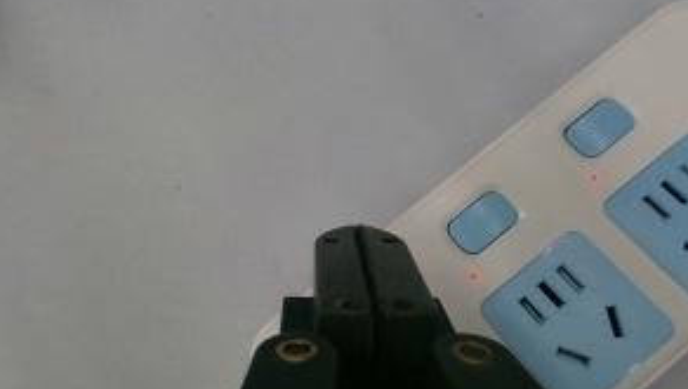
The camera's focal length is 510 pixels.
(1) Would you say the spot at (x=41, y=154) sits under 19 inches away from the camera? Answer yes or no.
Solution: yes
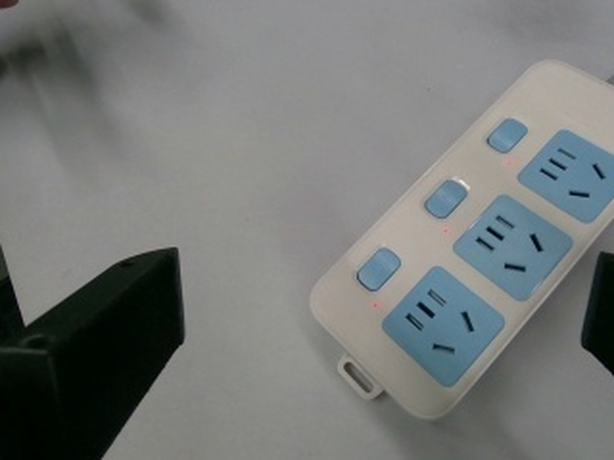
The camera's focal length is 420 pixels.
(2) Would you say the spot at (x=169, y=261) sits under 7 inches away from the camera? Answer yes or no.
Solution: yes
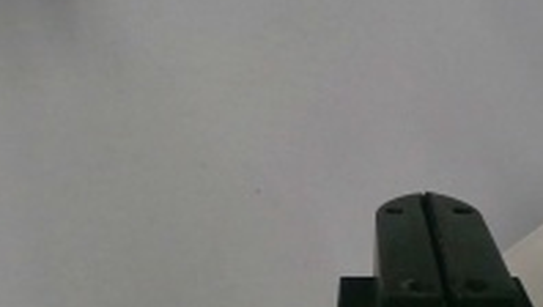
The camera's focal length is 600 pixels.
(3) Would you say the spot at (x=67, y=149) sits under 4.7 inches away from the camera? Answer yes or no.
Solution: no
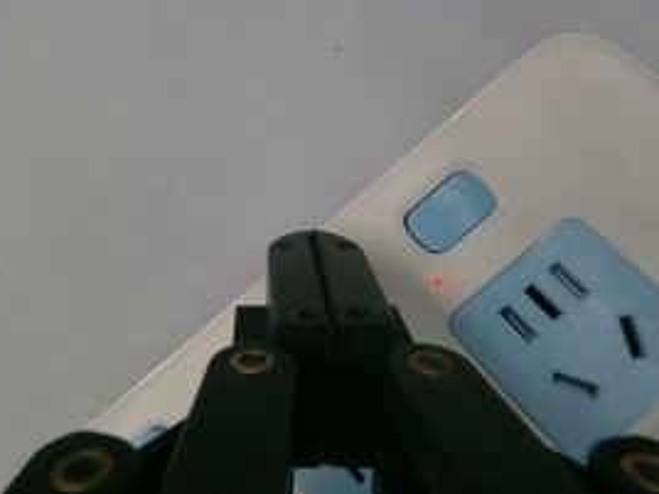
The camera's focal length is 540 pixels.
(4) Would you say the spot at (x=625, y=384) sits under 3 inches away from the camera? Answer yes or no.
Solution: no
